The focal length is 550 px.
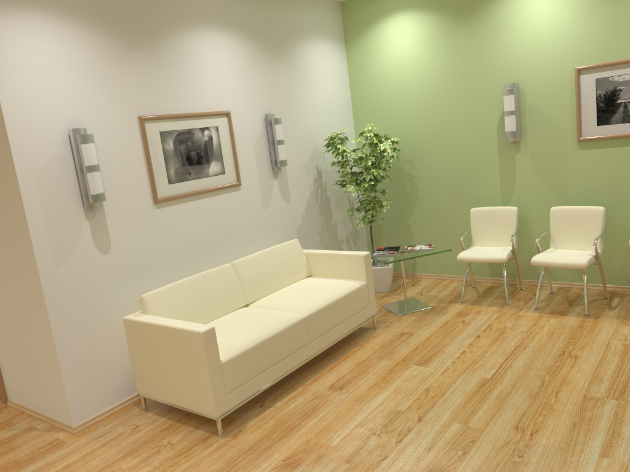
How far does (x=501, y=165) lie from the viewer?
576 centimetres

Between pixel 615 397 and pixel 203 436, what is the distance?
8.78 ft

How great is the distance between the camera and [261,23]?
5377 mm

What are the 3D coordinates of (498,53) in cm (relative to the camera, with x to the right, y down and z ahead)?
(185, -185, 552)

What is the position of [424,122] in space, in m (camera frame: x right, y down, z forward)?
(1.23, -1.28, 6.16)

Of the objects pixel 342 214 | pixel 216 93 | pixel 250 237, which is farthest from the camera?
pixel 342 214

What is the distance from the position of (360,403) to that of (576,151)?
3334 mm

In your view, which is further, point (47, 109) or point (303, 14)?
point (303, 14)

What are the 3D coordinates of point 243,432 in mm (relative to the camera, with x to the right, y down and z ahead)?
(-475, 1306, 3615)

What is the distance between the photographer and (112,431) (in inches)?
152

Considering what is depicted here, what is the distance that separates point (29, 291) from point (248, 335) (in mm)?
1567

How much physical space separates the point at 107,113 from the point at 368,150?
3.42 meters

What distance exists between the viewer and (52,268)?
3751 mm

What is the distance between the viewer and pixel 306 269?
5.34 m

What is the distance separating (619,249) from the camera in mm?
5264

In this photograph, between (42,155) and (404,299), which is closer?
(42,155)

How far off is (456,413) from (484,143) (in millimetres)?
3250

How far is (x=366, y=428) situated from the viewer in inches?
137

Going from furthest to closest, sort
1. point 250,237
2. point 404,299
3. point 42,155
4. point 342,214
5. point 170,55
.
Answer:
point 342,214 → point 404,299 → point 250,237 → point 170,55 → point 42,155

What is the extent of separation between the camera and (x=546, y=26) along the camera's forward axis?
521 cm

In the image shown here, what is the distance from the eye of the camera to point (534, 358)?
415 centimetres

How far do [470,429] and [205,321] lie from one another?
6.94ft

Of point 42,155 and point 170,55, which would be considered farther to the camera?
point 170,55
